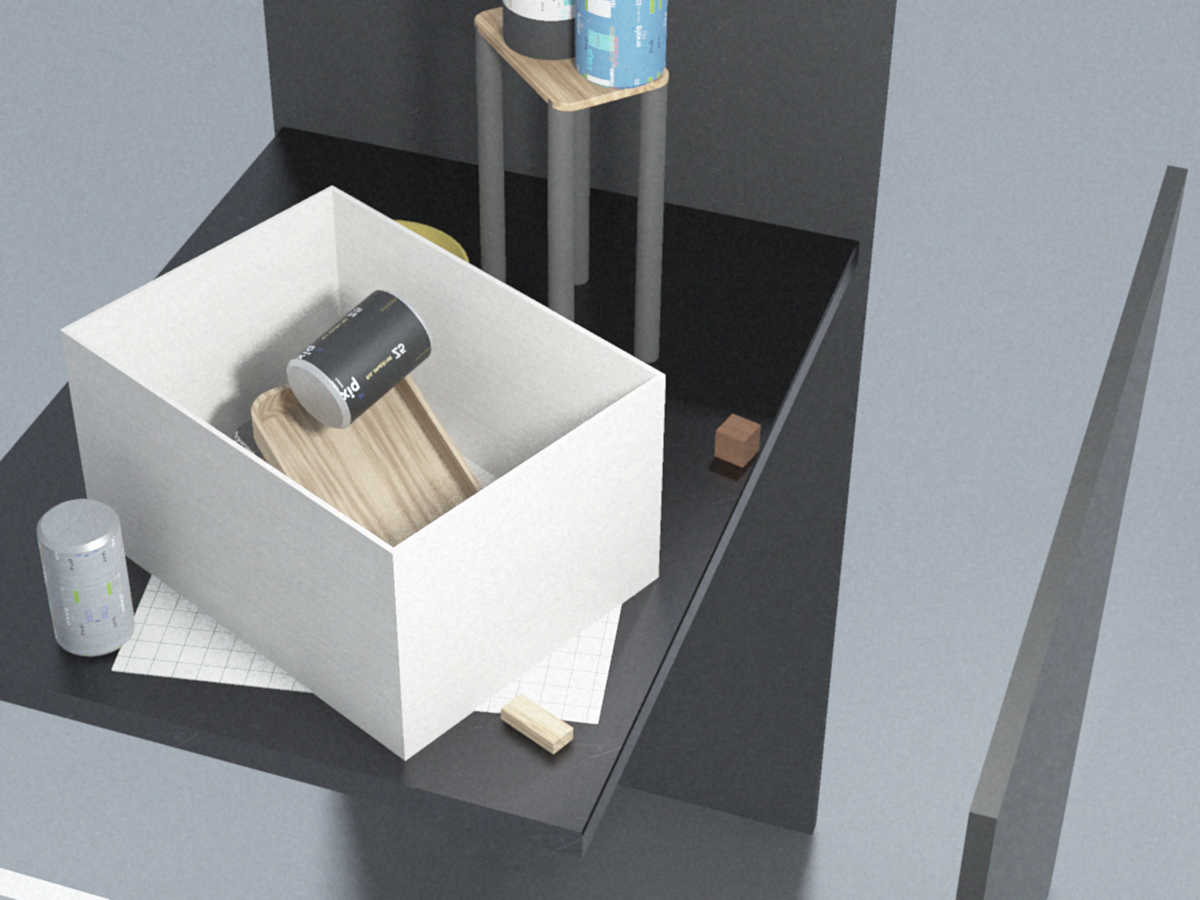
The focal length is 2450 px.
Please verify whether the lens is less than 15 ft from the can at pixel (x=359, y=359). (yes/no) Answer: yes
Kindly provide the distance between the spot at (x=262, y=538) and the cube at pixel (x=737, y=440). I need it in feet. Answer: about 1.6 ft
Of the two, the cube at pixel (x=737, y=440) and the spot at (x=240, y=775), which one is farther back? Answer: the spot at (x=240, y=775)
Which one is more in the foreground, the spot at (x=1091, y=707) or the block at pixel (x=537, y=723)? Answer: the block at pixel (x=537, y=723)
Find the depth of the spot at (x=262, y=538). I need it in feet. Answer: about 6.4 ft
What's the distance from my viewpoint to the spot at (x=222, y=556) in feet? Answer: about 6.6 ft
